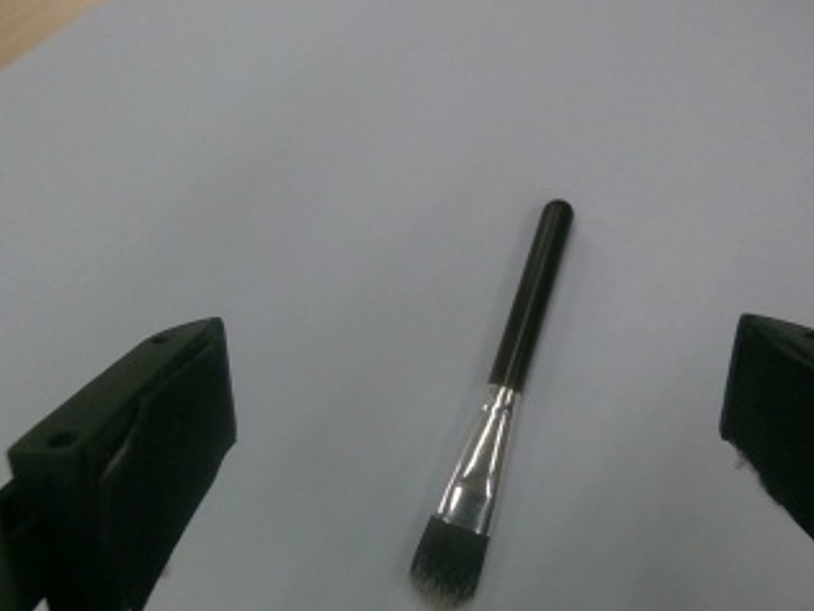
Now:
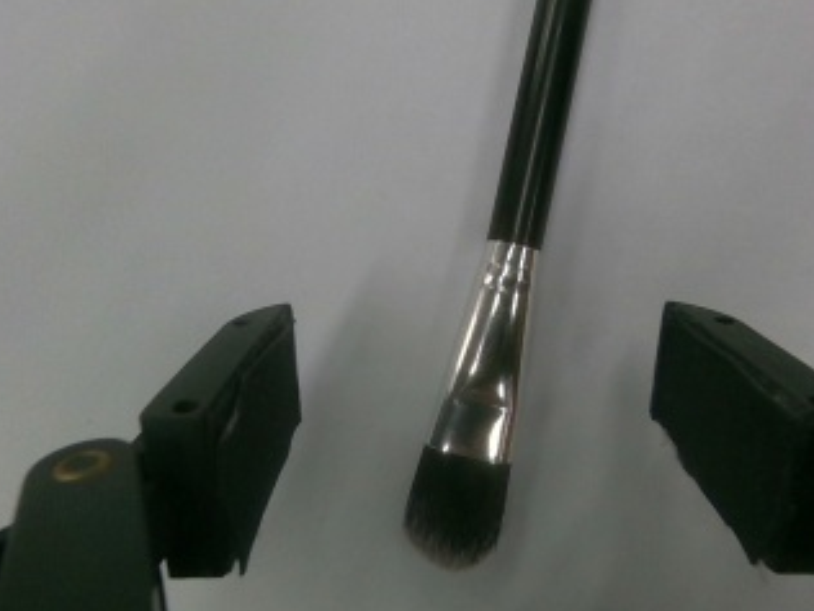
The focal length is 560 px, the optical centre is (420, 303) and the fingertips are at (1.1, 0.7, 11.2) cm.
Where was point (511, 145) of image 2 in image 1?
[509, 324]
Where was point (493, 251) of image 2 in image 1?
[490, 390]
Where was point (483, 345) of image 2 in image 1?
[478, 451]
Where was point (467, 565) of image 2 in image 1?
[451, 607]
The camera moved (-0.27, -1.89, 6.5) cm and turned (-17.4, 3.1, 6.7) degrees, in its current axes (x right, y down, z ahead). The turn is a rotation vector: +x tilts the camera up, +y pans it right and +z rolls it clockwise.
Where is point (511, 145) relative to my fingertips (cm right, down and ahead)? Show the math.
Same point in image 1: (509, 324)
Lens distortion: small
Without the rotation = (509, 324) rotated by (17.4, -3.1, -6.7) degrees = (472, 142)
Shift in x = 472 - 511 = -39 px
Pixels from centre = 472 - 420 = 52 px
Depth = (focal length · move right - pixels from centre · move ahead) / shift = (560 · (-0.27) - 52 · 6.5) / (-39) = (-151.2 - 338) / (-39) = -489.2 / (-39) = 12.5 cm
Right of the camera = (x - centre x) · depth / focal length = (511 - 420) · 12.5 / 560 = 2.0 cm
Down from the camera = (y - centre y) · depth / focal length = (145 - 303) · 12.5 / 560 = -3.5 cm
Offset = (right, down, depth) - fingertips = (2.0, -3.5, 12.5) - (1.1, 0.7, 11.2) = (0.9, -4.2, 1.3) cm
Between the fingers? no
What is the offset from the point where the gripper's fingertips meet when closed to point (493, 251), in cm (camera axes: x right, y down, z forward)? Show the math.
Same point in image 1: (490, 390)
Lens distortion: small
Without the rotation = (490, 390) rotated by (17.4, -3.1, -6.7) degrees = (459, 212)
Shift in y = 212 - 251 = -39 px
Pixels from centre = 212 - 303 = -91 px
Depth = (focal length · move down - pixels from centre · move ahead) / shift = (560 · (-1.89) - (-91) · 6.5) / (-39) = (-1058.4 - (-591.5)) / (-39) = -466.9 / (-39) = 12.0 cm
Right of the camera = (x - centre x) · depth / focal length = (493 - 420) · 12.0 / 560 = 1.6 cm
Down from the camera = (y - centre y) · depth / focal length = (251 - 303) · 12.0 / 560 = -1.1 cm
Offset = (right, down, depth) - fingertips = (1.6, -1.1, 12.0) - (1.1, 0.7, 11.2) = (0.5, -1.8, 0.8) cm
Between the fingers? maybe
